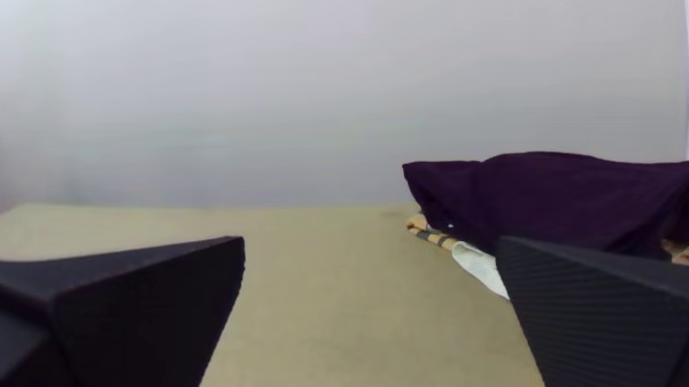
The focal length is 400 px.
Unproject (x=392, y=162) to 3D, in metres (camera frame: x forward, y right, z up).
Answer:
(0.652, 0.079, 0.051)

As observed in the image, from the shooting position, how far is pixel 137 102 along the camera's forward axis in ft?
2.280

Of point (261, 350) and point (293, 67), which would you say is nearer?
point (261, 350)

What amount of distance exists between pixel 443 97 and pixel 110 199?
73.1 centimetres

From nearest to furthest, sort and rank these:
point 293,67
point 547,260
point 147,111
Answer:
point 547,260 → point 293,67 → point 147,111

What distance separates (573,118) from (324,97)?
1.398 ft

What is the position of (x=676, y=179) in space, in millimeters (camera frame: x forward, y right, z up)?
(220, 250, 2)

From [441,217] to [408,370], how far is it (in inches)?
7.86

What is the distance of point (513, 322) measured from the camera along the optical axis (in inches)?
11.09

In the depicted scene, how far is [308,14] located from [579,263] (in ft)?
2.030

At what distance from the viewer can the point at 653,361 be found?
4.3cm

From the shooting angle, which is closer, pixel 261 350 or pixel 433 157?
pixel 261 350

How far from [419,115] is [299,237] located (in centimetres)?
28.2

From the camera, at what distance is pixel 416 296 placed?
0.345 metres

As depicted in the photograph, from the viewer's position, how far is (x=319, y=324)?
0.322m

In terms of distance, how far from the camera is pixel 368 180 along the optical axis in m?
0.668

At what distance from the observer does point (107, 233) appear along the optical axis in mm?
551

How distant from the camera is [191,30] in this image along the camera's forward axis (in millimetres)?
631

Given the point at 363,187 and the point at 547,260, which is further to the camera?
the point at 363,187

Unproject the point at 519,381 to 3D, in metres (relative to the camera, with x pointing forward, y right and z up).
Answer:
(0.223, 0.112, -0.129)

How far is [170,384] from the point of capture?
7.1 centimetres

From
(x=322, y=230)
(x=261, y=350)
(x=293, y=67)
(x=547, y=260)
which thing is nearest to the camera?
(x=547, y=260)

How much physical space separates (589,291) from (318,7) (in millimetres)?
621
